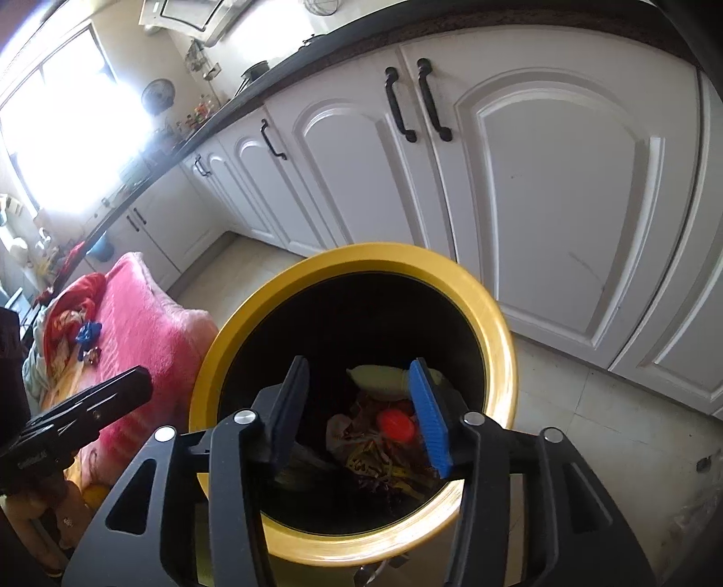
[request] depth check: the spot at pixel x=218, y=298 vs the spot at pixel x=489, y=109, which is farther
[reply] The spot at pixel x=218, y=298
[request] farther from camera: the spot at pixel x=497, y=196 or the spot at pixel x=279, y=258?
[reply] The spot at pixel x=279, y=258
[request] Camera-to-spot at pixel x=349, y=345 range?
[reply] 13.1 inches
